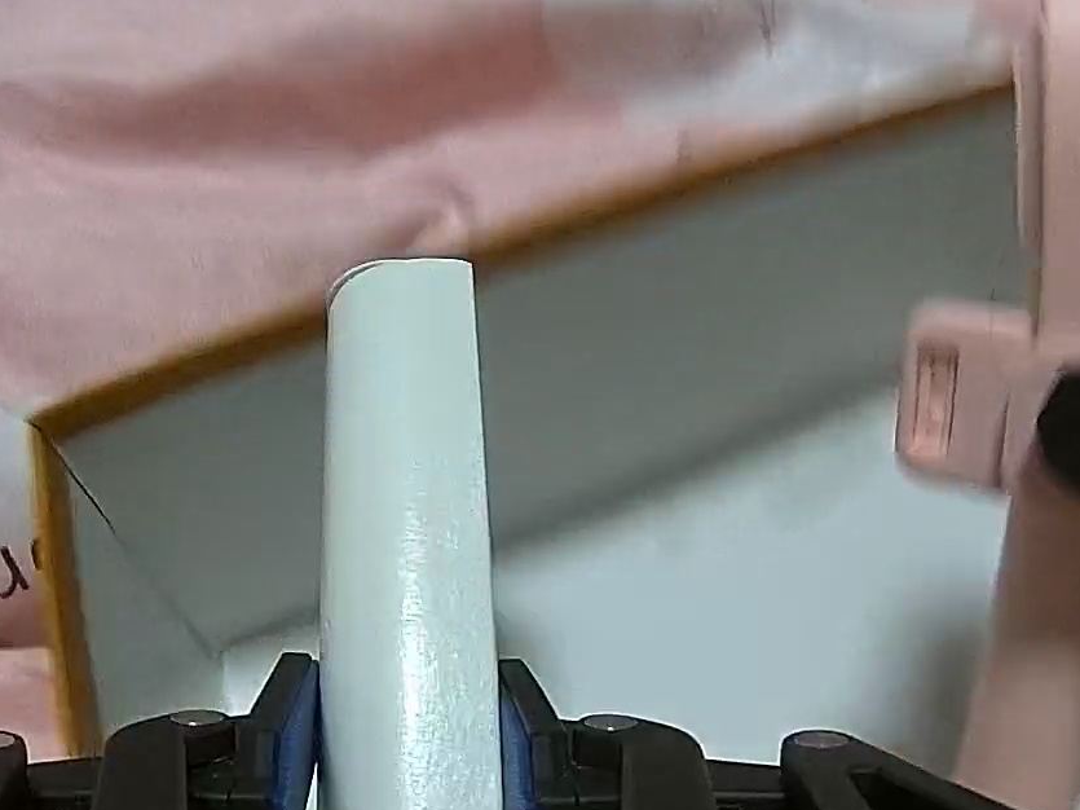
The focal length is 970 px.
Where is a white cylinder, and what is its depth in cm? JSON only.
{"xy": [409, 668], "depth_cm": 12.6}
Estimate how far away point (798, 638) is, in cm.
25.8
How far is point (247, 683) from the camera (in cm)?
28.3
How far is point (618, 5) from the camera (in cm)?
33.8
